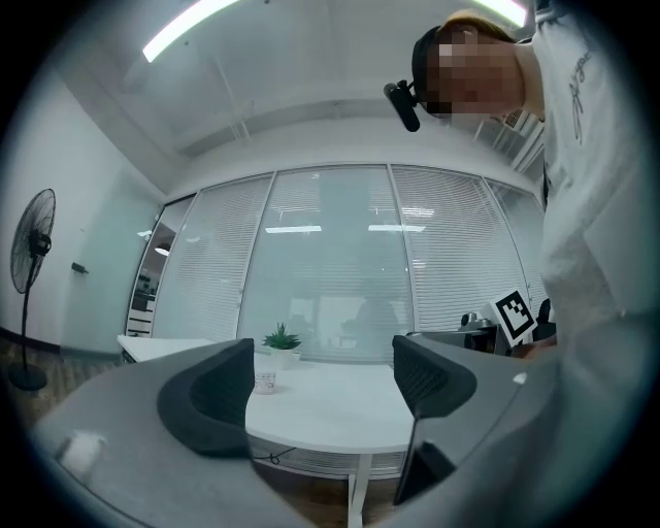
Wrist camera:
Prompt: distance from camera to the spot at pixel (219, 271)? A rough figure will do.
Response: around 1033 millimetres

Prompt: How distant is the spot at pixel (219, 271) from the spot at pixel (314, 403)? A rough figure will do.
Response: around 1102 millimetres

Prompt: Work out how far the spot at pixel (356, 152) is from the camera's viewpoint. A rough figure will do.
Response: around 1343 millimetres

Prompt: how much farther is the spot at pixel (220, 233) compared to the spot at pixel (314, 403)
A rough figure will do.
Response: around 840 millimetres

